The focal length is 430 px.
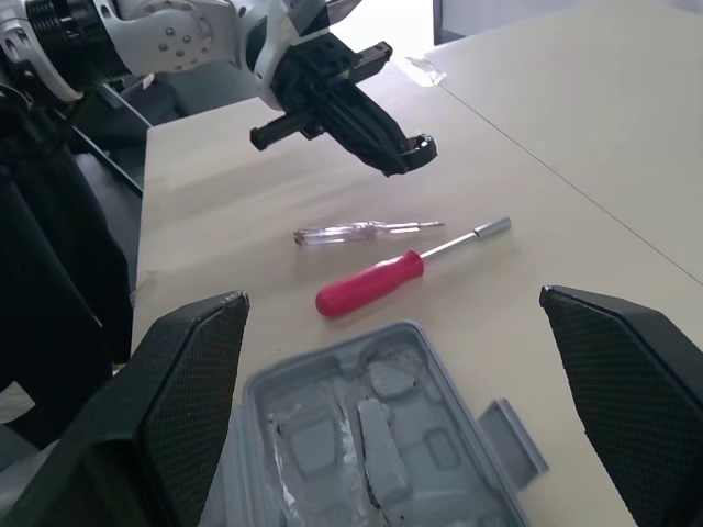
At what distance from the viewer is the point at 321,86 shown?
285 millimetres

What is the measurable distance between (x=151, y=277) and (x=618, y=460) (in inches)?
15.92

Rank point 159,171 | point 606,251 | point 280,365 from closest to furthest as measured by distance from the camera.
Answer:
1. point 280,365
2. point 606,251
3. point 159,171

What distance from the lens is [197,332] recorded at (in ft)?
0.238

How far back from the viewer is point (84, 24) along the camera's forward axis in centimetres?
27.8

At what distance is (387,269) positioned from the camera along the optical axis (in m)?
0.342

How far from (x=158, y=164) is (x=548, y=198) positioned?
1.587ft

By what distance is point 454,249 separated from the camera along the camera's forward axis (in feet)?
1.231

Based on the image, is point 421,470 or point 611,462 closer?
point 611,462

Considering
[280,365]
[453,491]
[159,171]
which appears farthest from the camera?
[159,171]

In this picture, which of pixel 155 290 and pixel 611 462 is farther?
pixel 155 290

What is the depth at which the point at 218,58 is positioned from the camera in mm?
320

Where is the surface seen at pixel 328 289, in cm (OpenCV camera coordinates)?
(-1.8, 1.8, 32.9)

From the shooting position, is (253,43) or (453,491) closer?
(453,491)

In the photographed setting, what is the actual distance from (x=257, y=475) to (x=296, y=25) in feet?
0.915

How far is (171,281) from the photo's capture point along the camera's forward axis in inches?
15.54

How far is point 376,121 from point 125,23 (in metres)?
0.179

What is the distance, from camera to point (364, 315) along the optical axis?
33.8 cm

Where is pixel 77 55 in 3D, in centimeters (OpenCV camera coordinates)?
(-18.6, -14.1, 28.7)

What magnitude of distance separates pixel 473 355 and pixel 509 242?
126 mm

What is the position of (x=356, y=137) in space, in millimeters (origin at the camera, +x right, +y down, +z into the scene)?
(2, -88, 297)

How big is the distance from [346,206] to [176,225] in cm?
18.4

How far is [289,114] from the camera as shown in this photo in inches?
11.90
